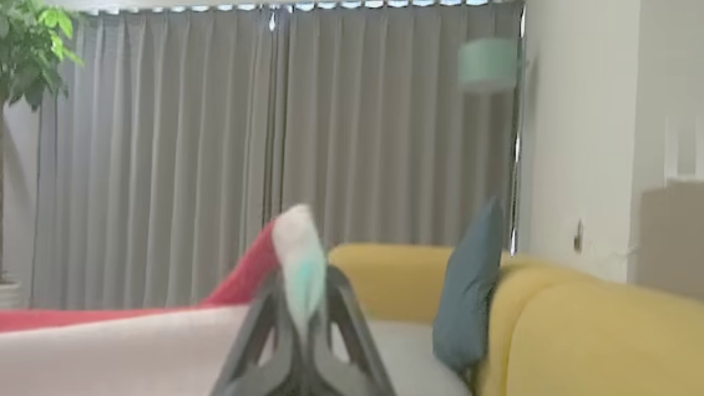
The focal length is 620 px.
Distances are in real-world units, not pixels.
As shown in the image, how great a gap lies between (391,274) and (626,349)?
77.73 inches

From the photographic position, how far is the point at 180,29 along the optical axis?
12.750ft

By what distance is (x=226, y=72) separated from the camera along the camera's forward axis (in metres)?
3.829

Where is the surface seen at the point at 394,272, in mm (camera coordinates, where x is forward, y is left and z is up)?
(2718, -184, -328)

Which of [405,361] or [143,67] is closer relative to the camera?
[405,361]

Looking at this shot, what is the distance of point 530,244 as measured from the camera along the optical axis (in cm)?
302.8

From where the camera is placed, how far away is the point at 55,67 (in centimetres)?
325.0

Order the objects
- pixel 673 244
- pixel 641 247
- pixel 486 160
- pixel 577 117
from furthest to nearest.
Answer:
pixel 486 160 → pixel 577 117 → pixel 641 247 → pixel 673 244

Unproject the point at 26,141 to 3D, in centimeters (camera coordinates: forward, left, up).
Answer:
(374.3, 204.9, 36.1)

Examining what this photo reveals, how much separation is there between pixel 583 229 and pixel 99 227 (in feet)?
9.732

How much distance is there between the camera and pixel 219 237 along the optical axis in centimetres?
375.0

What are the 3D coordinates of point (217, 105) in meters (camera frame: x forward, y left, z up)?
(3.816, 0.839, 0.577)

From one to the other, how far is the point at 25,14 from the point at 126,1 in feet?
2.796

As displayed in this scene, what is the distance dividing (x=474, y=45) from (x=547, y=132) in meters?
0.595

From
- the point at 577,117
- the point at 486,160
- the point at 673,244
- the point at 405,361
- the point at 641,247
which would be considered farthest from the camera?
the point at 486,160

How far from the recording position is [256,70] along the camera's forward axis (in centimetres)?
380.8

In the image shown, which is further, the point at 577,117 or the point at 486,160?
the point at 486,160

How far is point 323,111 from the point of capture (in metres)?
3.742

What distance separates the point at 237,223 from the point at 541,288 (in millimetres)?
2545

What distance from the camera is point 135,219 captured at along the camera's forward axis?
3.819 metres

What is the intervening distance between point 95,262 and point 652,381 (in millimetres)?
3757

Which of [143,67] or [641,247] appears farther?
[143,67]

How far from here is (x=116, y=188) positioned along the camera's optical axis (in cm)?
384.7
